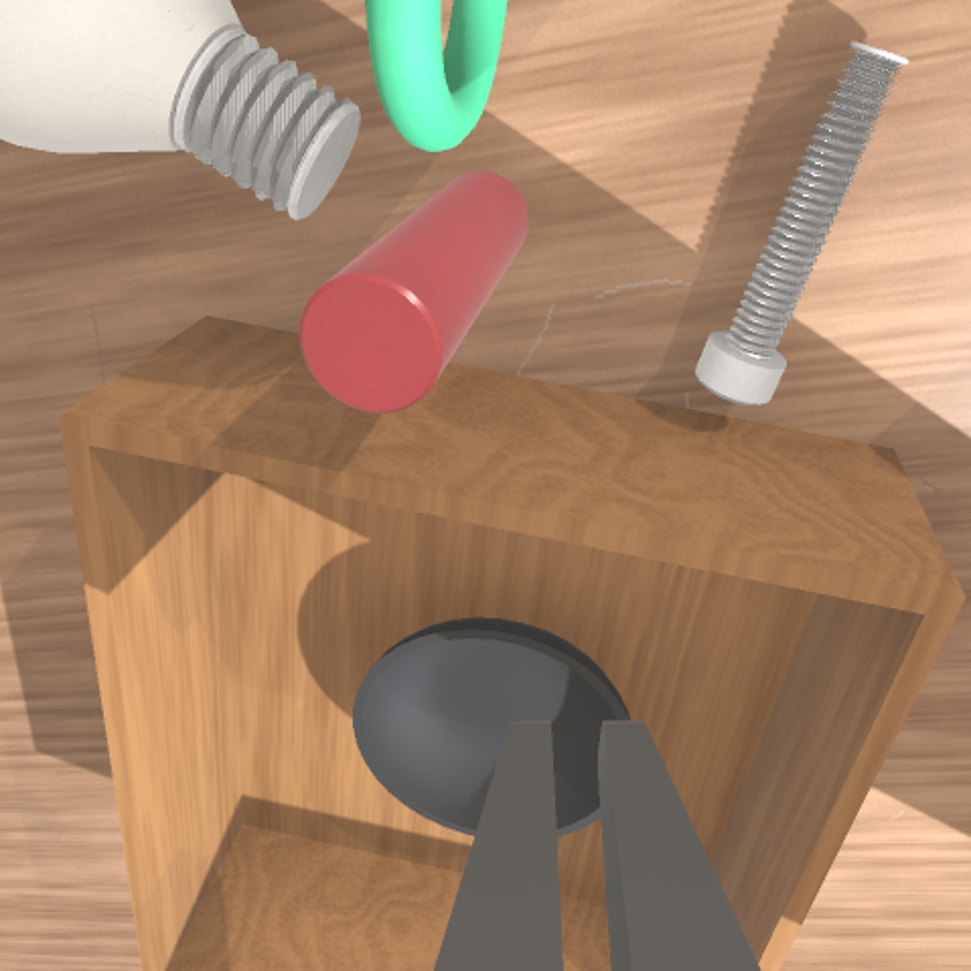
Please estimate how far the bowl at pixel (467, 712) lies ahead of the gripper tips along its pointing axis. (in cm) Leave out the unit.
8.7
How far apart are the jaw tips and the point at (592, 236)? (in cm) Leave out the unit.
11.9
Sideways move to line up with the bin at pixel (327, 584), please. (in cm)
left: 6.5
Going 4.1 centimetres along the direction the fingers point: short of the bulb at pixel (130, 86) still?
yes
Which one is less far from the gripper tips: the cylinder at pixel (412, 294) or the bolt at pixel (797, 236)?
cylinder
